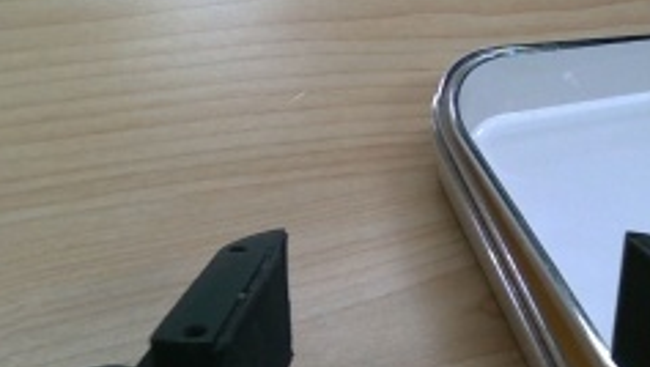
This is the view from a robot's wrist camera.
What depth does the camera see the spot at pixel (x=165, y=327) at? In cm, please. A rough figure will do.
7
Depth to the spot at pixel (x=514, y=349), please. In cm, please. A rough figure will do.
15
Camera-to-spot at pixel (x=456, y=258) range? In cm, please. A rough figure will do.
16
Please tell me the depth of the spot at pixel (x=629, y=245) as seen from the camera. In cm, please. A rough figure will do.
9
